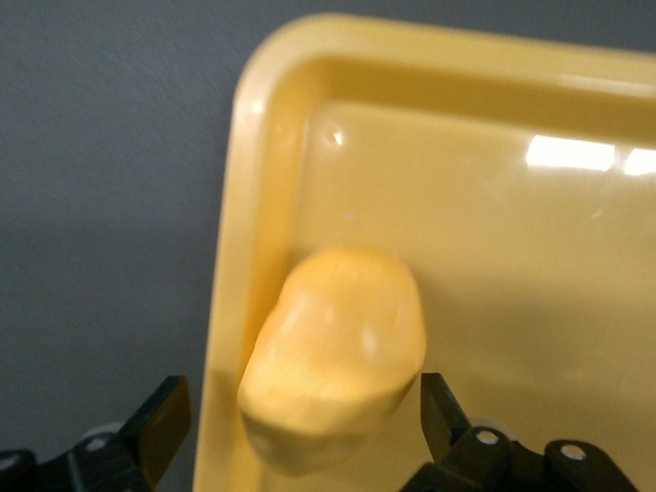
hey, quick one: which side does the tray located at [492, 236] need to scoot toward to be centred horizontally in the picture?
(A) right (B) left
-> (B)
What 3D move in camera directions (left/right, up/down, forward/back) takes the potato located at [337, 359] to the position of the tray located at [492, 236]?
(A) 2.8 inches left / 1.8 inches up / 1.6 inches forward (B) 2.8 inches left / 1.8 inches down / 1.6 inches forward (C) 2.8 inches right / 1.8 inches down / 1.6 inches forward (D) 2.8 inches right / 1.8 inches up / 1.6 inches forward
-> (D)
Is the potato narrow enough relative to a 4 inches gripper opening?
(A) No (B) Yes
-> (B)
